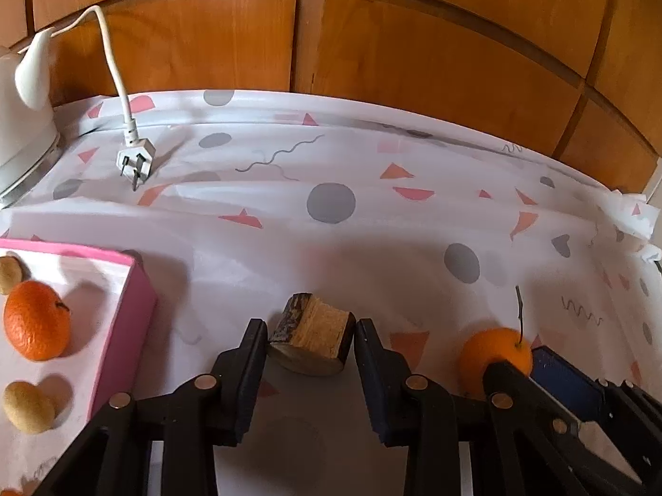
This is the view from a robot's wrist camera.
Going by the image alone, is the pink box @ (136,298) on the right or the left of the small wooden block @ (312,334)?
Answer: Left
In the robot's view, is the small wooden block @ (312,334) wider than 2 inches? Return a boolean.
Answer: False
